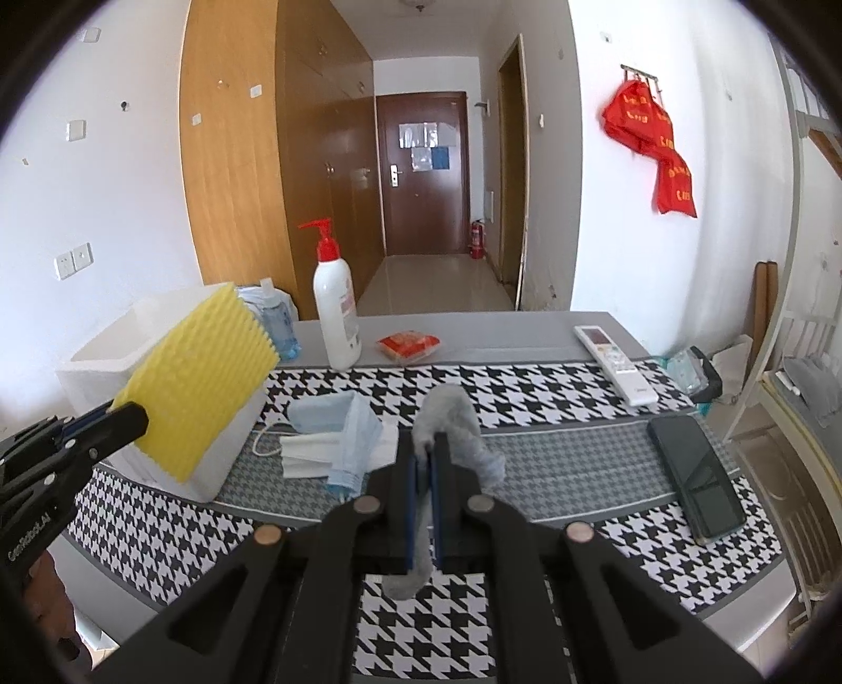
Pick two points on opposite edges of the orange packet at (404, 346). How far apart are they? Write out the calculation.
Physical size ≈ 7.5 cm
Endpoints: (384, 354), (436, 336)
Apparent size = √((436 - 384)² + (354 - 336)²) = 55 px
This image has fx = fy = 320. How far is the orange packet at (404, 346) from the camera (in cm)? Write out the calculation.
Distance from the camera = focal length × physical size / apparent size = 320 × 7.5 / 55 = 43.6 cm
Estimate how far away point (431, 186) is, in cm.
335.9
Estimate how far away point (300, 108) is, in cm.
120.5
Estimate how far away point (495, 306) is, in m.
2.419
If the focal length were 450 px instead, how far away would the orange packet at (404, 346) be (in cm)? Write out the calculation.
Distance from the camera = focal length × physical size / apparent size = 450 × 7.5 / 55 = 61.4 cm
